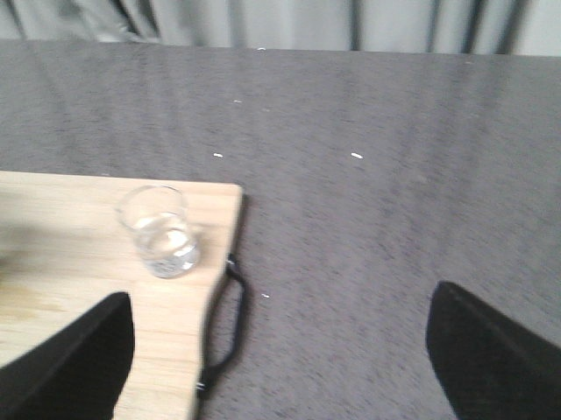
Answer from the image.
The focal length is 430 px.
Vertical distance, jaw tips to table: 195 mm
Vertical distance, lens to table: 300 mm
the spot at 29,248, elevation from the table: 18 mm
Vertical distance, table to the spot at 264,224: 0 mm
